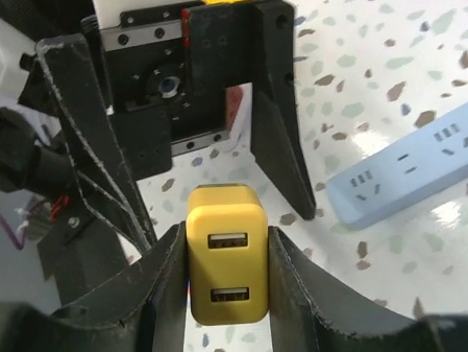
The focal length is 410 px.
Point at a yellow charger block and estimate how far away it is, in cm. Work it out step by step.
Location: (227, 220)
Edges: (224, 185), (232, 323)
Apparent size = sqrt((232 - 224)^2 + (323 - 185)^2) = 138 px
True size: about 4.6 cm
Distance from the camera = focal length * true size / apparent size = 410 * 4.6 / 138 = 13.7 cm
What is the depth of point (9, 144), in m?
0.477
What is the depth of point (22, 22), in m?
0.251
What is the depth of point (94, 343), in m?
0.049
